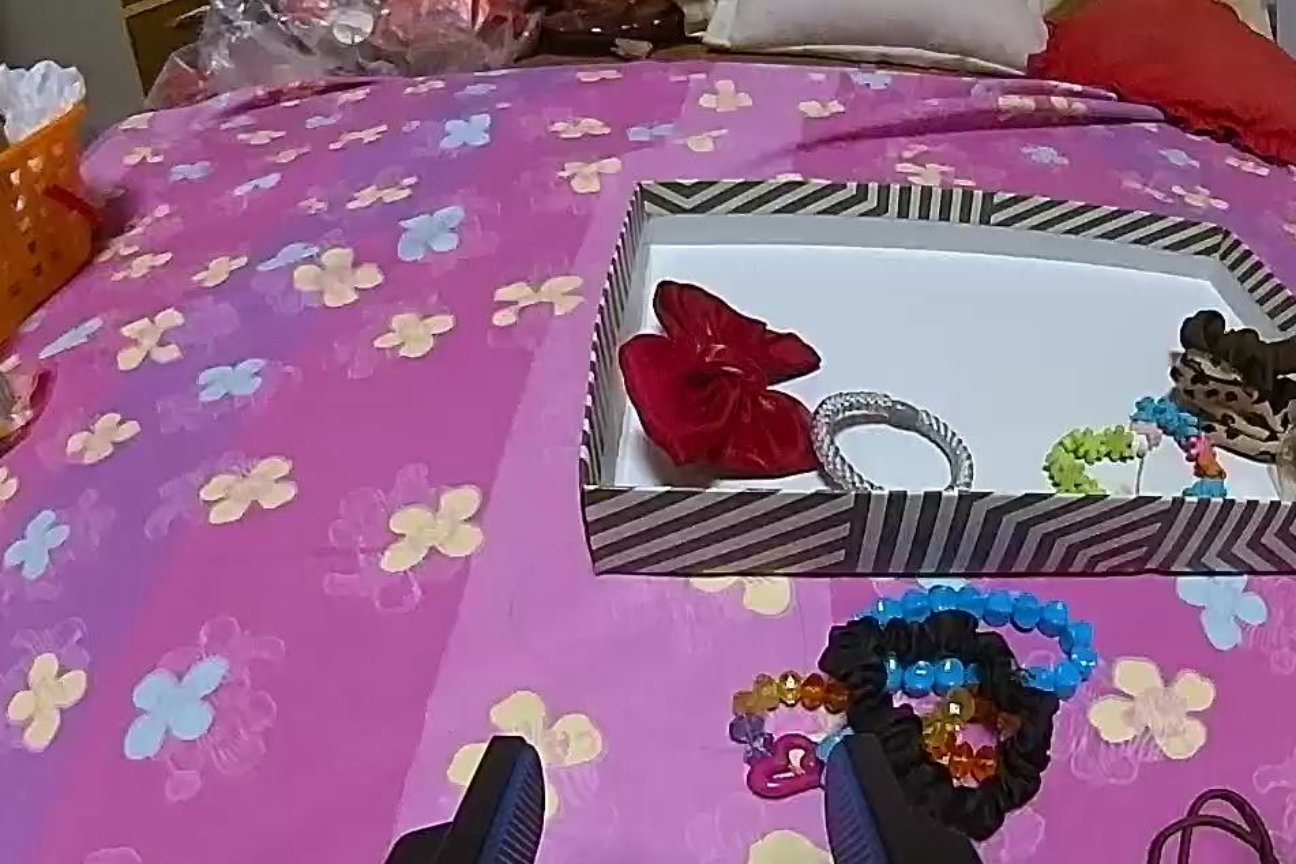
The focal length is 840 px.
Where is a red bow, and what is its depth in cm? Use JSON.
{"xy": [716, 383], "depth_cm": 29.3}
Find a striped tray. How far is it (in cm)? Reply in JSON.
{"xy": [1002, 540], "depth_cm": 24.1}
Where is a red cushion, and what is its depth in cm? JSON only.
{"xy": [1220, 76], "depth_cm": 61.6}
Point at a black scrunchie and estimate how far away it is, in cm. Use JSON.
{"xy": [940, 720], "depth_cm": 20.9}
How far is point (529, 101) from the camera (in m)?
0.619
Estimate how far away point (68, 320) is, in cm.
41.4
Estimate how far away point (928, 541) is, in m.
0.242
